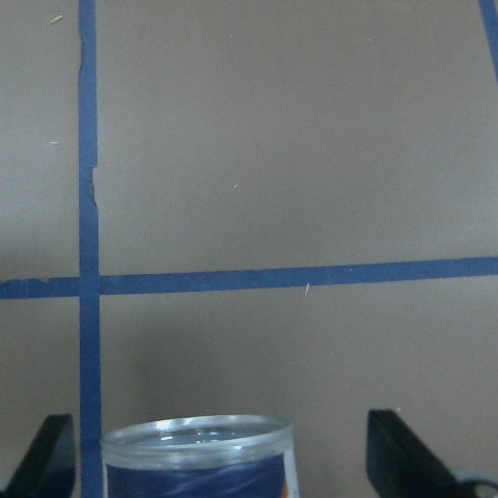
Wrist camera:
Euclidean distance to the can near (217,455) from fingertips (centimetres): 1.0
